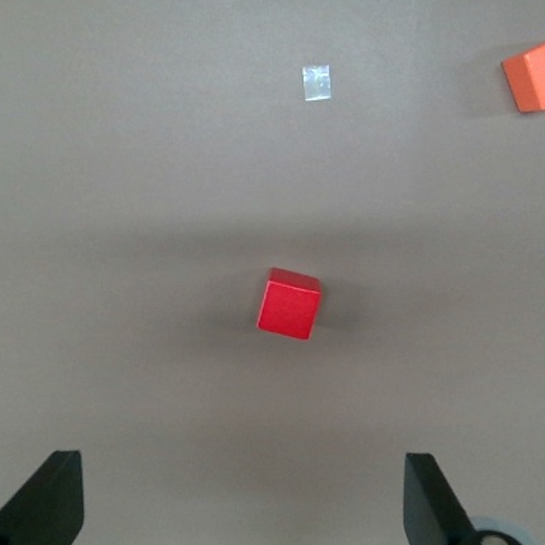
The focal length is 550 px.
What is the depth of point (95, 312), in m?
0.554
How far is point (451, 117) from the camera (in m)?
0.506
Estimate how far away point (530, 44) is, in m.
0.491
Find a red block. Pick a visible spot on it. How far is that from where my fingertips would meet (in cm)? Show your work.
Where the fingertips would meet: at (245, 465), depth ≈ 16.4 cm
Red block: at (292, 294), depth ≈ 49.6 cm
Ahead = object depth - fingertip depth = 49.6 - 16.4 = 33.2 cm
Right of the fingertips ≈ 2.2 cm
Down from the fingertips ≈ -3.0 cm
Straight-line distance = sqrt(ahead^2 + right^2 + down^2) = sqrt(33.2^2 + 2.2^2 + (-3.0)^2) = 33.4 cm
